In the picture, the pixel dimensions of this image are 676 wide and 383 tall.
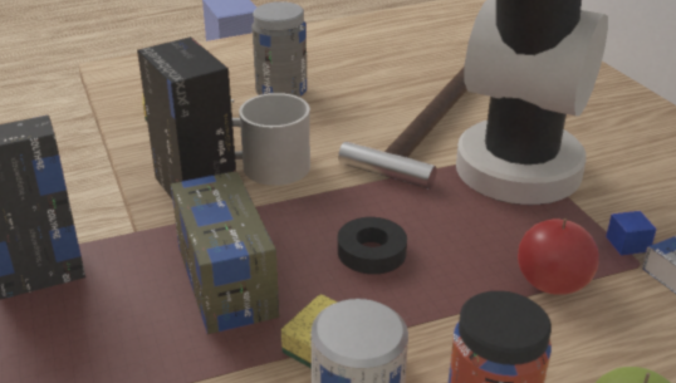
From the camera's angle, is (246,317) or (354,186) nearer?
(246,317)

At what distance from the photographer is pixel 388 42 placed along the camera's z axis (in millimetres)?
1240

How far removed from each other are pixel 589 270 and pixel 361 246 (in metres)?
0.207

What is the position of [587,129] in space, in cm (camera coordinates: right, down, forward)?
(30.4, -7.6, 102.1)

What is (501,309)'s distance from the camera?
551mm

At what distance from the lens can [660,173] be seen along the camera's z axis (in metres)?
0.940

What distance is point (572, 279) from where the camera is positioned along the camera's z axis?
0.733m

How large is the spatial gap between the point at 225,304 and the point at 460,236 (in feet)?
0.871

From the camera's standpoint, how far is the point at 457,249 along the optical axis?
0.822m

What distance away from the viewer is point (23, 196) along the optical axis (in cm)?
70.3

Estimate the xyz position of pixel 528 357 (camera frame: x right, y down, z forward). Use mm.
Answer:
(120, 105, 526)

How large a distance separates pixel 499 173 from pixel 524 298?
1.080 ft

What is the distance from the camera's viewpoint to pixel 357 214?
2.853 feet

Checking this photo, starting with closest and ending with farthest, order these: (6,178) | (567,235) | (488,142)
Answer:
(6,178) < (567,235) < (488,142)

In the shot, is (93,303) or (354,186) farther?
(354,186)

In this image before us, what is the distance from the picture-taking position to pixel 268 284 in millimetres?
709

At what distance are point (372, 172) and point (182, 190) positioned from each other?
0.251 meters
